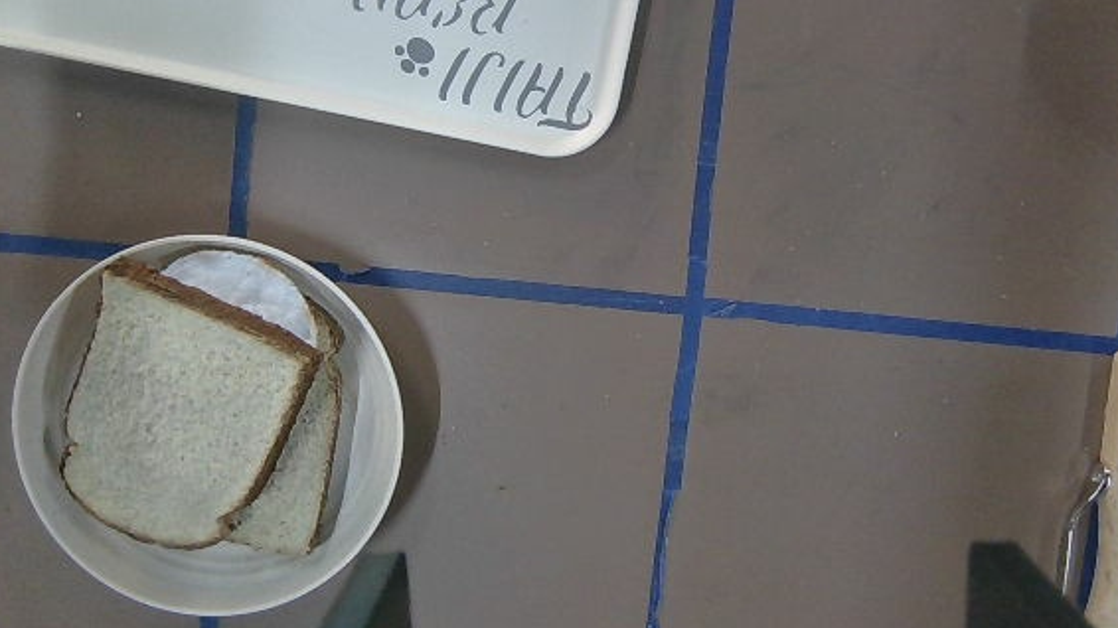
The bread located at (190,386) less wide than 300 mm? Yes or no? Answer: Yes.
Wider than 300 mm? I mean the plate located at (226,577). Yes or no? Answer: No.
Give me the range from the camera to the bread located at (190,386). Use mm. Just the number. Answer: 449
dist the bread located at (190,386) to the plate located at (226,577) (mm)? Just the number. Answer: 119
